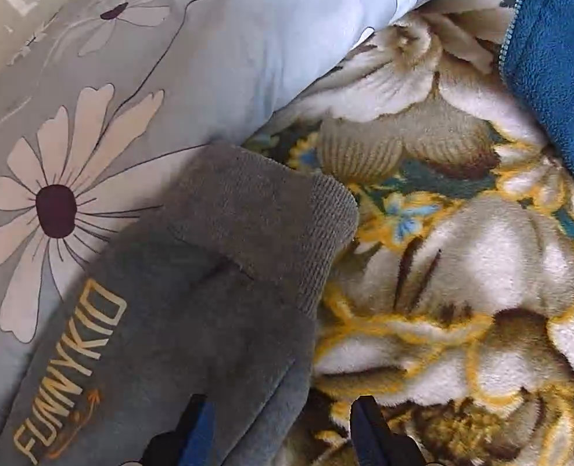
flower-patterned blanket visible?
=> Yes
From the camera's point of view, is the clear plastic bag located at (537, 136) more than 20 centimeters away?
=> This image doesn't seem to have a clear plastic bag in it.
